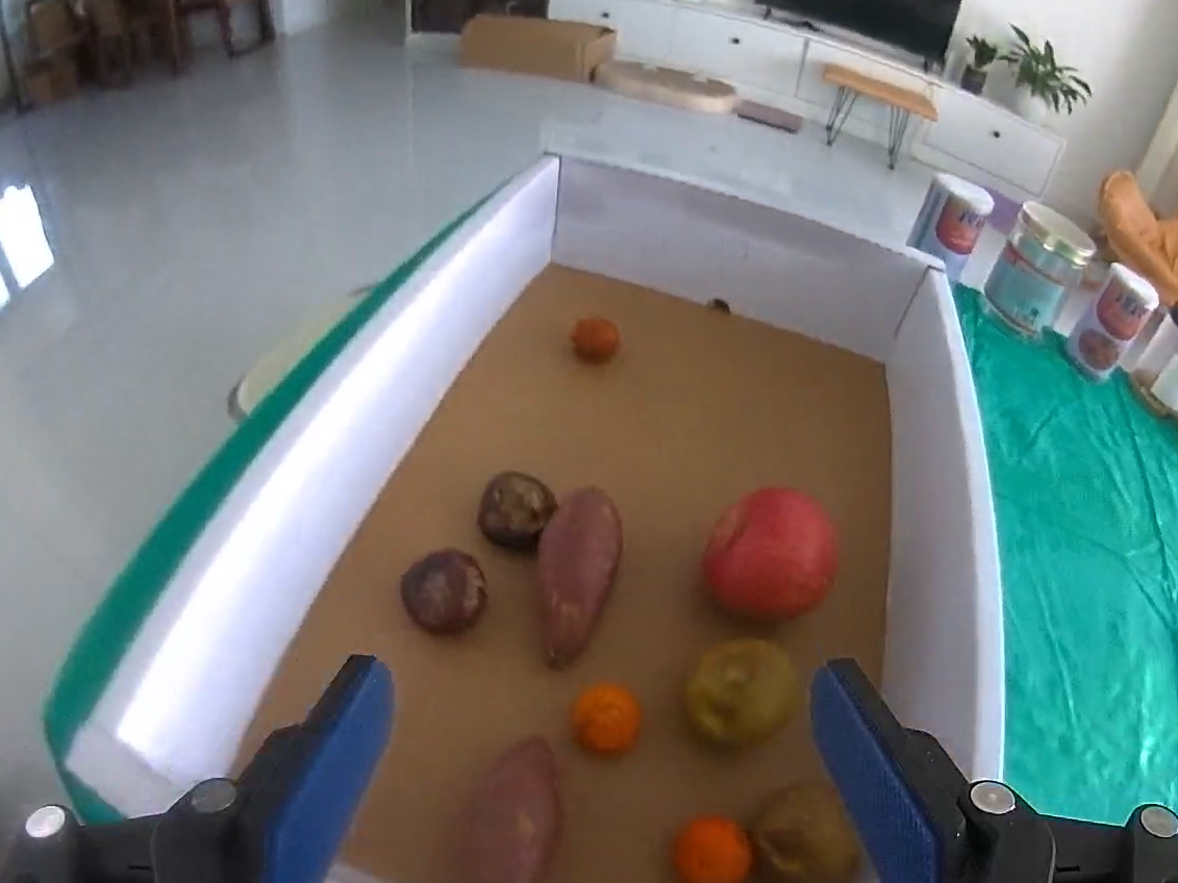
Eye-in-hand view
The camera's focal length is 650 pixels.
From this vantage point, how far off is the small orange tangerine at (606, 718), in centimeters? 25.9cm.
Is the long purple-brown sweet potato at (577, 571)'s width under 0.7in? No.
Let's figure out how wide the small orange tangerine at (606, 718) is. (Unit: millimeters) 31mm.
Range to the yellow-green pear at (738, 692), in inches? 9.9in.
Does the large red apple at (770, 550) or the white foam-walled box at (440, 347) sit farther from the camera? The white foam-walled box.
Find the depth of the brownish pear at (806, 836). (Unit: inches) 8.4in.
